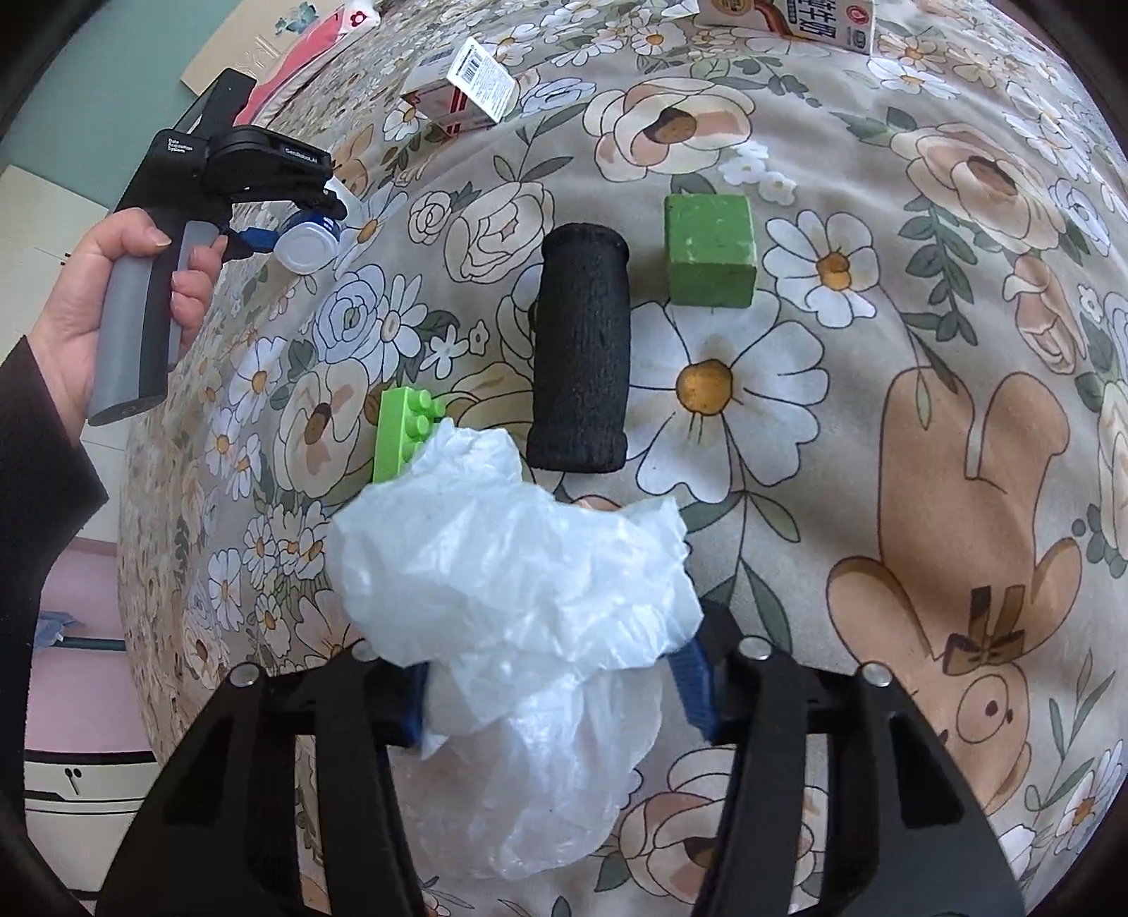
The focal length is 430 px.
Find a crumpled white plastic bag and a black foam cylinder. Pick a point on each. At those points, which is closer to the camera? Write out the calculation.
Crumpled white plastic bag: at (522, 621), depth ≈ 7.6 cm
Black foam cylinder: at (578, 345), depth ≈ 13.0 cm
Comparison: 7.6 < 13.0
Closer to the camera: crumpled white plastic bag
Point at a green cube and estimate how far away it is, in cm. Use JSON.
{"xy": [708, 250], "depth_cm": 11.7}
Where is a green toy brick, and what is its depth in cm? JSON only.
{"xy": [405, 433], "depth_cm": 16.5}
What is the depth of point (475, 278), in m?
0.19
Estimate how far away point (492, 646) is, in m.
0.07
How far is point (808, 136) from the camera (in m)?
0.13
